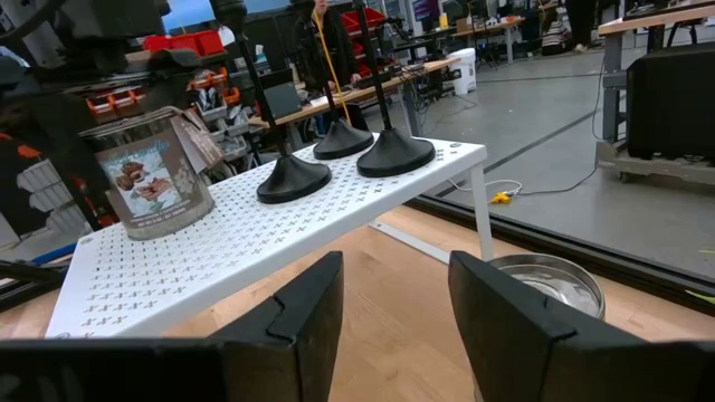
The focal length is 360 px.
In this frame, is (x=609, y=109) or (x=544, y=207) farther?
(x=609, y=109)

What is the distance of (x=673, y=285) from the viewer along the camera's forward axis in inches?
10.88

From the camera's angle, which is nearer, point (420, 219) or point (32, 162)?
point (420, 219)

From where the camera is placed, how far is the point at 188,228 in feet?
0.969

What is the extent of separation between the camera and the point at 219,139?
2.146m

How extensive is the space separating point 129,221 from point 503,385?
1.007 feet

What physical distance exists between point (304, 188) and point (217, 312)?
0.218 metres

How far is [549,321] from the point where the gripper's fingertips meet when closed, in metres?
0.051

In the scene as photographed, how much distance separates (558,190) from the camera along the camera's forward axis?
7.149 ft

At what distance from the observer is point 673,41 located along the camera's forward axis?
2.403 meters

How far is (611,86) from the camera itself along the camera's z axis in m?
2.237

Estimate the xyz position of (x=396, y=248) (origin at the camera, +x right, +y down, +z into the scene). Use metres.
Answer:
(0.044, 0.057, 0.447)

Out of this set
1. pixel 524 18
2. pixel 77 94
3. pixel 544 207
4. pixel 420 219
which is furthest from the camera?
pixel 524 18

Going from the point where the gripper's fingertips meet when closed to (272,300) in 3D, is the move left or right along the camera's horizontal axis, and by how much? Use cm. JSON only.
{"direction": "left", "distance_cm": 2.8}

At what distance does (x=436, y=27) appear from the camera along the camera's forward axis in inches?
184.47

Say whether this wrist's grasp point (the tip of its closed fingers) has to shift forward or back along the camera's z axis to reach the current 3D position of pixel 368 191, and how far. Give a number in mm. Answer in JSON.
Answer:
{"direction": "forward", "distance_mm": 163}

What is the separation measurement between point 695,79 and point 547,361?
2.322 meters

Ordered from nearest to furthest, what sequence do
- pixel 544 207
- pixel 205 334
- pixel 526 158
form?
1. pixel 205 334
2. pixel 544 207
3. pixel 526 158

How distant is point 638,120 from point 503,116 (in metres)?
1.954

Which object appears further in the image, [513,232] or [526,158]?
[526,158]

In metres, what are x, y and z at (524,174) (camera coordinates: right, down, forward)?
(1.134, -0.188, 2.482)

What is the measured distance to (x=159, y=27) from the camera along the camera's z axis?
27.5 centimetres

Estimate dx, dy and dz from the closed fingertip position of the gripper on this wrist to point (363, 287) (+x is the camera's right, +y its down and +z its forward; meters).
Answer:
(-0.007, 0.074, 0.283)

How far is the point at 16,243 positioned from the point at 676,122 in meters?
4.188

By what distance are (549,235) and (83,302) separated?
39.3cm

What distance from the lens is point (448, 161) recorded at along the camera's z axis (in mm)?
288

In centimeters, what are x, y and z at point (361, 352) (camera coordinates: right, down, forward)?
(0.1, 12.9, 30.9)
